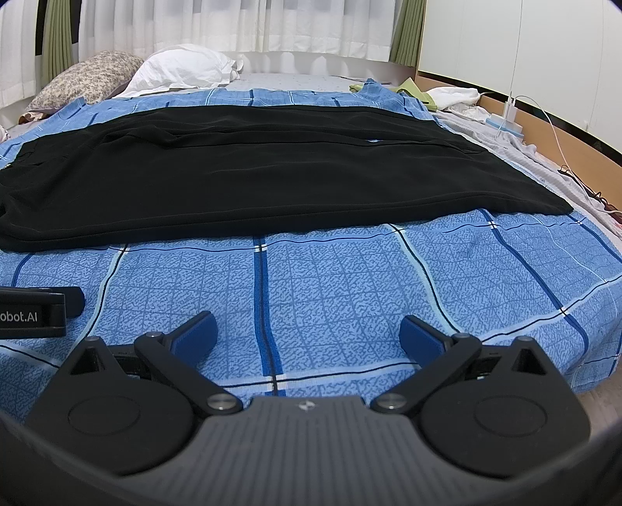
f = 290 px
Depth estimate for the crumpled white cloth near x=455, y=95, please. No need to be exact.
90 centimeters

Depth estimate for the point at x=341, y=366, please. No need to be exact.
13 centimeters

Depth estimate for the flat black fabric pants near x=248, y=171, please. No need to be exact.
27 centimeters

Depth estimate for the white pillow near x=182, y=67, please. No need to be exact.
92 centimeters

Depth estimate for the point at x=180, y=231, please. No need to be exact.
19 centimeters

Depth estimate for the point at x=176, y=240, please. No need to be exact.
19 centimeters

